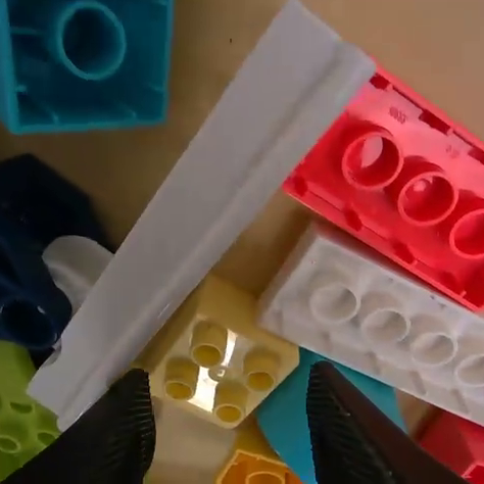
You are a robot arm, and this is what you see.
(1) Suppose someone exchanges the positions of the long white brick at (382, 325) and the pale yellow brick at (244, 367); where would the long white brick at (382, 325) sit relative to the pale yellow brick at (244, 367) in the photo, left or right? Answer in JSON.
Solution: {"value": "left"}
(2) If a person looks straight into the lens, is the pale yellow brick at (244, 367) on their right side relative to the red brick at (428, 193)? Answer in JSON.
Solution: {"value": "yes"}
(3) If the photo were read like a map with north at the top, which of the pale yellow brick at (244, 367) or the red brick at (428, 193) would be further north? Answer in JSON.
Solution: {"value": "the red brick"}
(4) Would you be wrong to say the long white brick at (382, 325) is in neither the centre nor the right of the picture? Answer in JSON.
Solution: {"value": "yes"}
